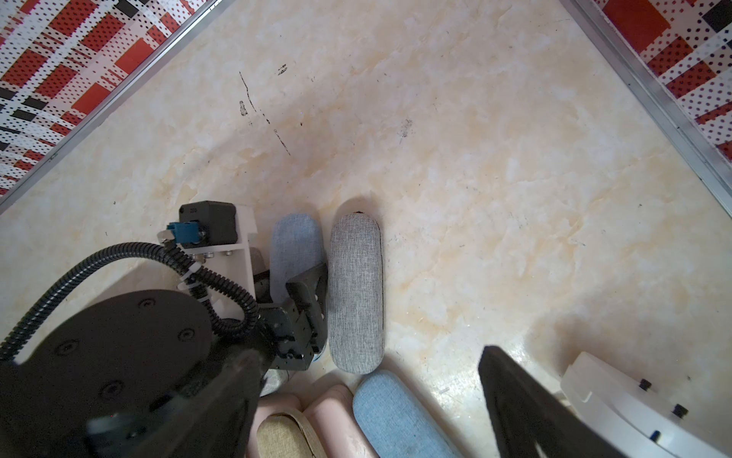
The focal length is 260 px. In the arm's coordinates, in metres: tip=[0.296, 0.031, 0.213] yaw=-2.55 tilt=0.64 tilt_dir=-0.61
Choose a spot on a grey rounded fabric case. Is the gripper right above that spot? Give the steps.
Grey rounded fabric case: pixel (357, 293)
Spot straight below the gripper: (416, 297)
Error right in the image ≈ -0.061 m
Error up in the image ≈ 0.006 m
Image right, in the arm's axes = (cos(yaw), sin(yaw)) = (cos(-2.55), sin(-2.55)) = (-0.830, -0.558)
Image up, in the arm's axes = (-sin(yaw), cos(yaw)) = (0.558, -0.830)
Move = error right × image right + error up × image up = -0.061 × (-0.830, -0.558) + 0.006 × (0.558, -0.830) = (0.054, 0.029) m
New position = tip + move = (0.296, 0.031) + (0.054, 0.029) = (0.350, 0.060) m
Distance to move = √(0.054² + 0.029²) = 0.061 m
Lined up (within 0.02 m)? 0.061 ≥ 0.02, so no
